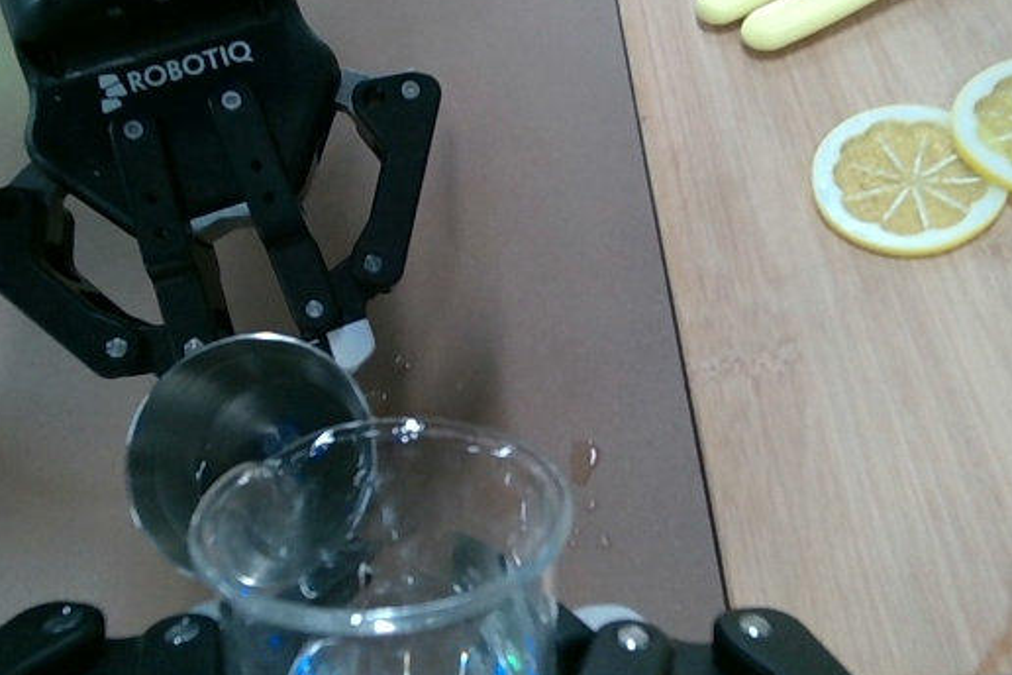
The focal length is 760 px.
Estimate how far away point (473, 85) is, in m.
0.370
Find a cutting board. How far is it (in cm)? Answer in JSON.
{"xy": [895, 413], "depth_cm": 21.6}
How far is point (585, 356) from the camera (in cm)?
27.9
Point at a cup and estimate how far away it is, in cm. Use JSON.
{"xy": [381, 556], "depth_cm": 14.0}
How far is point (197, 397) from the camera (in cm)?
16.6
